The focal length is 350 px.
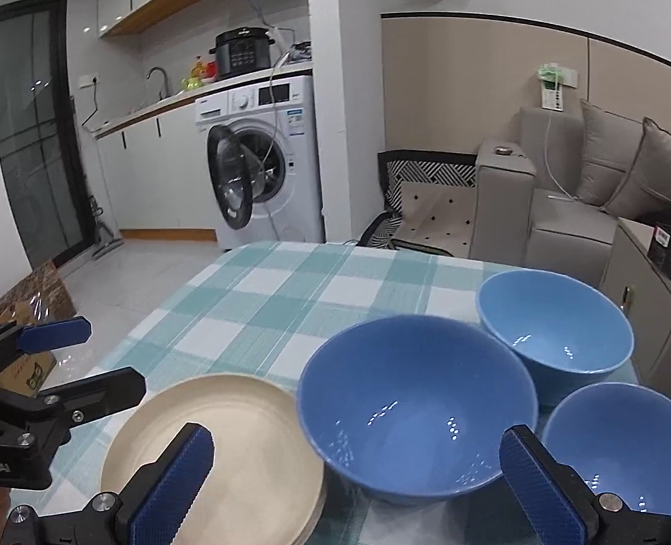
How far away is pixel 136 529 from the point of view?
51mm

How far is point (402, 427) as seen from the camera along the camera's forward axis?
273 millimetres

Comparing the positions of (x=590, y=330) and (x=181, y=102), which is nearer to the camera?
(x=590, y=330)

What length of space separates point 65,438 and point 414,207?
1924mm

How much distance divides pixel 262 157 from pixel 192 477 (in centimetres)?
152.7

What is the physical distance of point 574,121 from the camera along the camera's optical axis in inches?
47.25

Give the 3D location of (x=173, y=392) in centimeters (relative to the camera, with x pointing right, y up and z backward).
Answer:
(-15.8, -10.9, -29.7)

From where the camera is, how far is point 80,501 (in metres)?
0.215

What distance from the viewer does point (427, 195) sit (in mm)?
1836

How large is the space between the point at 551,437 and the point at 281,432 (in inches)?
8.40

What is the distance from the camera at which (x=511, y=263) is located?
1.053 m

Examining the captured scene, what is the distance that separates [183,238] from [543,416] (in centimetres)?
220.4

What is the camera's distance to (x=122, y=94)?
82.29 inches

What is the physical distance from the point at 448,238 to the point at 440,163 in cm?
40.0

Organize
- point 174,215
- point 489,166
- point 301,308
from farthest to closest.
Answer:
point 174,215 → point 489,166 → point 301,308

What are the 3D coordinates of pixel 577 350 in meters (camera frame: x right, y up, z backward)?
(0.258, -0.073, -0.301)

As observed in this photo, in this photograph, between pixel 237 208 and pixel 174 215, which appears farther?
pixel 174 215

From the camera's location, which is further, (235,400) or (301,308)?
(301,308)

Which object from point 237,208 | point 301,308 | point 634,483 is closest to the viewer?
point 634,483

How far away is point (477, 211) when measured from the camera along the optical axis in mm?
1030

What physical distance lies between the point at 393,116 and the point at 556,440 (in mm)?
1822

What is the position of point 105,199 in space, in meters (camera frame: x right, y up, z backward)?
(-1.737, 0.628, -2.199)

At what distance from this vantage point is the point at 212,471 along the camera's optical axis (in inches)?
9.87
